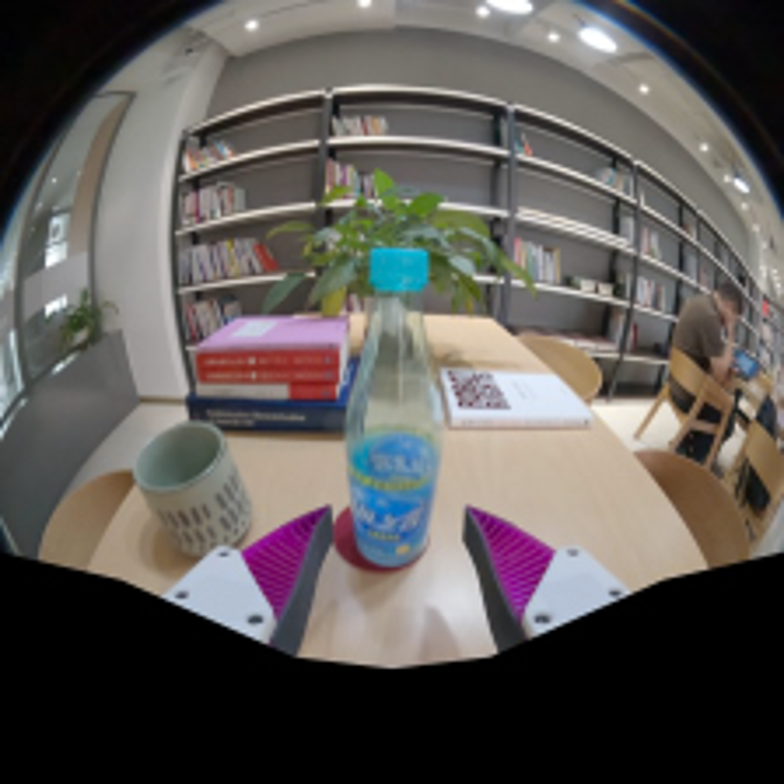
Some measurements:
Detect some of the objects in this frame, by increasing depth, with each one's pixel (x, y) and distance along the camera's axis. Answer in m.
clear plastic bottle: [393, 411], 0.155 m
dark red coaster: [344, 533], 0.252 m
ceramic cup: [190, 477], 0.253 m
red book: [218, 376], 0.360 m
pink book: [274, 341], 0.361 m
blue book: [229, 414], 0.370 m
white book: [474, 400], 0.446 m
wooden chair: [568, 362], 0.829 m
red book: [264, 257], 1.691 m

